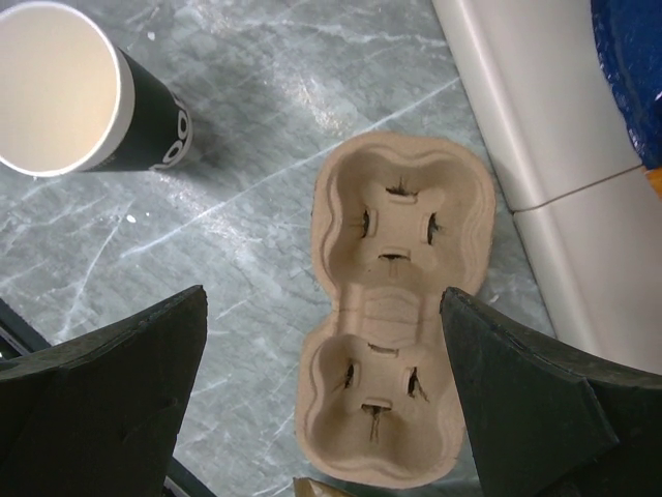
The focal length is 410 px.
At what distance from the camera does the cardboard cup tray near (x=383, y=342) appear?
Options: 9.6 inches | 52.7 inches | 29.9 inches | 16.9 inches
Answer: 9.6 inches
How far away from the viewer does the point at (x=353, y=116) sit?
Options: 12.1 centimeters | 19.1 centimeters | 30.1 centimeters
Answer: 30.1 centimeters
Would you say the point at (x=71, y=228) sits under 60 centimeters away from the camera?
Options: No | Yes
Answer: Yes
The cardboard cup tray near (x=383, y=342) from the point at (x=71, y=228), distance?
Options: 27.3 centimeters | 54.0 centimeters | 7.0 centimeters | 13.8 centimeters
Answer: 27.3 centimeters
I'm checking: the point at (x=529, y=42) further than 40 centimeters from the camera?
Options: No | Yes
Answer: No
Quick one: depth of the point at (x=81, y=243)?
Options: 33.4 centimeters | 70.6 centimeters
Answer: 33.4 centimeters
